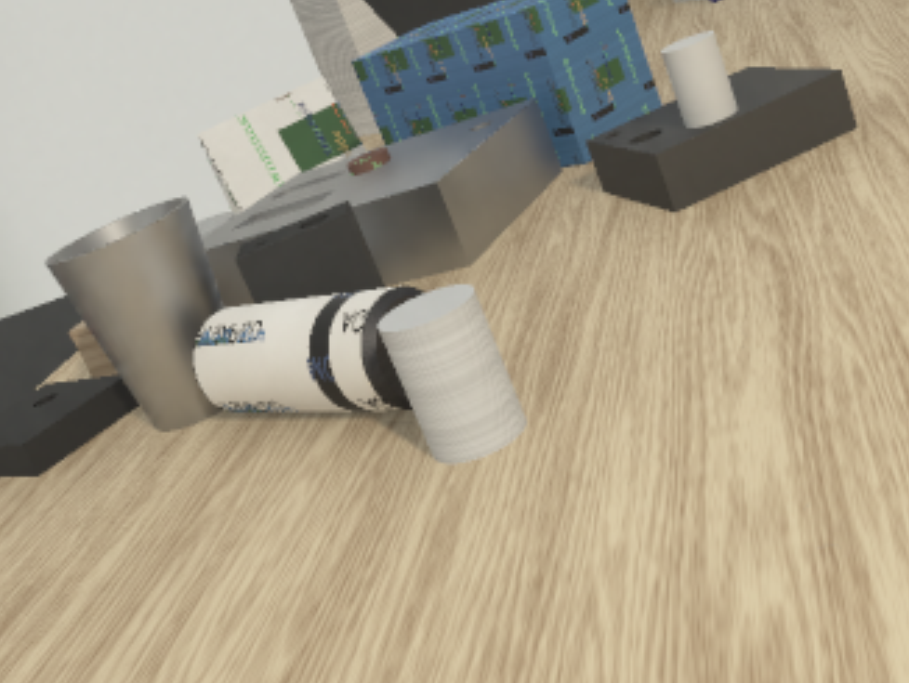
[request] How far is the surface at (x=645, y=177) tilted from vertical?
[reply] approximately 0°
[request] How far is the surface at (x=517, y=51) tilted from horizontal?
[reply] approximately 90°
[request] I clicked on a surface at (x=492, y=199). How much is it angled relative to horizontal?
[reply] approximately 90°
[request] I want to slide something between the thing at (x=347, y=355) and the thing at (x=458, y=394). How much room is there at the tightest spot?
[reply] approximately 30 millimetres
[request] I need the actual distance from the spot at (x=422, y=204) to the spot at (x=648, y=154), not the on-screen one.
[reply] approximately 132 millimetres
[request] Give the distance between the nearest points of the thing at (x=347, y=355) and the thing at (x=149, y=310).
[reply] approximately 16 millimetres
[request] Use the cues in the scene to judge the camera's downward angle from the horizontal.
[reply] approximately 18°
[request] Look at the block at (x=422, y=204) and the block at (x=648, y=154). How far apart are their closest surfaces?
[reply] approximately 56 millimetres
